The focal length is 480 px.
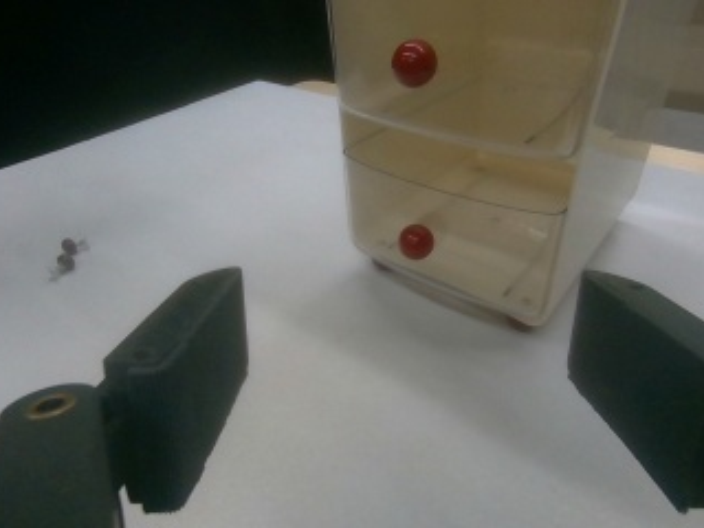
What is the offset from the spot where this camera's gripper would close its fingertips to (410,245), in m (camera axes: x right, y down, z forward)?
(0.016, -0.015, 0.115)

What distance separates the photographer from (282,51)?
2.556 feet

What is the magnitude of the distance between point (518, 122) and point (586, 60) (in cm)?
3.2

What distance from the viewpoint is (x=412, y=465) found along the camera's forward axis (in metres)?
0.200

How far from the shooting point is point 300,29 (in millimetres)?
809

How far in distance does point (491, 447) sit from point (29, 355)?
25.0 centimetres

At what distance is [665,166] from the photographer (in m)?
0.397

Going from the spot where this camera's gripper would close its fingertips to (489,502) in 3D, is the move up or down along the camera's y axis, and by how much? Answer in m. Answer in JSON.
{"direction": "down", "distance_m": 0.087}

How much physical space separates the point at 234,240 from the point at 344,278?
94 millimetres

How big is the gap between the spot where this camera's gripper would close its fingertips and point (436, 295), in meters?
0.179

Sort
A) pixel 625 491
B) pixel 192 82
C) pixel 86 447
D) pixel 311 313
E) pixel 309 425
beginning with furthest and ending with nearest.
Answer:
pixel 192 82
pixel 311 313
pixel 309 425
pixel 625 491
pixel 86 447

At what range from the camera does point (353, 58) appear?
0.742 ft

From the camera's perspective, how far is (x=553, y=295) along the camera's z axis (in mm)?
230

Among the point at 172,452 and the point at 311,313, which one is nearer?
the point at 172,452

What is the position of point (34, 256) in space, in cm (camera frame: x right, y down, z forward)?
(-23.0, -0.6, 35.0)

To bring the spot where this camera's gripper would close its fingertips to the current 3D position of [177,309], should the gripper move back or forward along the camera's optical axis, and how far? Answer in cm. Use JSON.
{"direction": "back", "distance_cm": 3.2}

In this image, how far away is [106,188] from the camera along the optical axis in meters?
0.433

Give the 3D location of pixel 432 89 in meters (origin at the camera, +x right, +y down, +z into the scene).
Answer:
(0.034, -0.075, 0.203)

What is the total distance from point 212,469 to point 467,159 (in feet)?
0.566

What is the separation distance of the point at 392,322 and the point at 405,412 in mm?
60

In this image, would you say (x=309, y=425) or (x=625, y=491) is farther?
(x=309, y=425)

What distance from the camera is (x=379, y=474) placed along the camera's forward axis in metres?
0.198

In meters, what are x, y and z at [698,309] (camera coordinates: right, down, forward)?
(0.193, 0.025, 0.260)

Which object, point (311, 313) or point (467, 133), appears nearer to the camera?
point (467, 133)

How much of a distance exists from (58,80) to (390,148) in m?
0.462

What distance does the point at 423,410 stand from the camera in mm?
220

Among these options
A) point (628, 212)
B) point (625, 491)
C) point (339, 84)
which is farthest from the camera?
point (628, 212)
